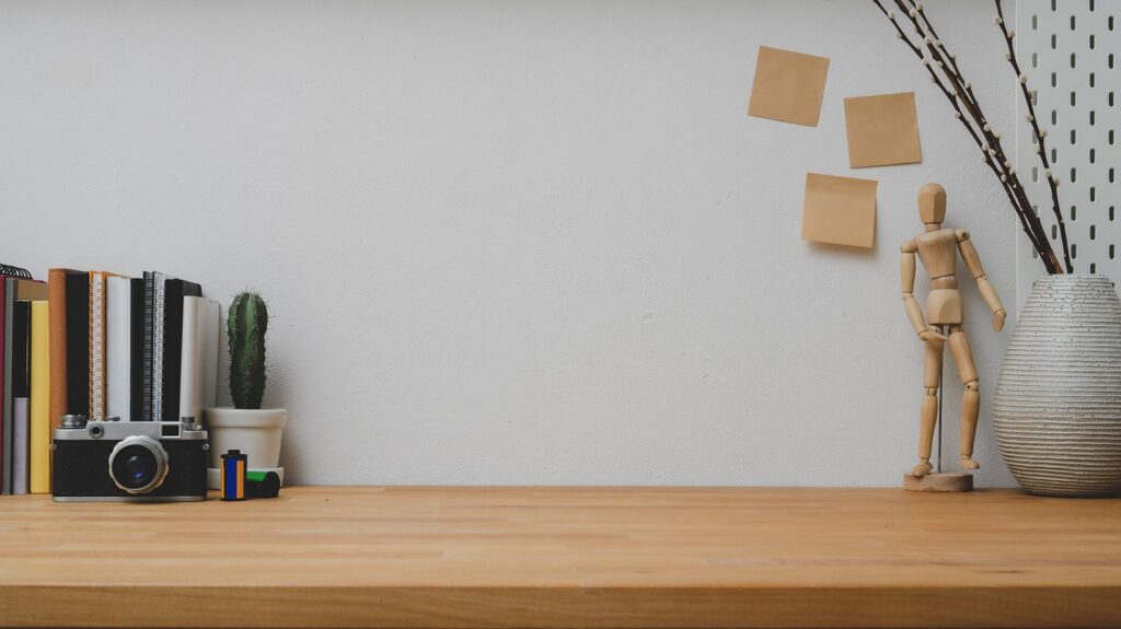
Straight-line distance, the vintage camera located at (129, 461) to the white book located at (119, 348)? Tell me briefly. Straight line: 0.12m.
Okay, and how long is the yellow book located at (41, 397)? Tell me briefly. Approximately 0.19m.
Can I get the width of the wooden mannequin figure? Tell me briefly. My estimate is 0.10m.
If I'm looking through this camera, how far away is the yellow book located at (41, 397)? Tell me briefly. Around 1.29m.
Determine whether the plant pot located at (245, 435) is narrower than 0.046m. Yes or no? No.
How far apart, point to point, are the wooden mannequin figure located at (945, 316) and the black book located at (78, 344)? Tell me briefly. 0.88m or so.
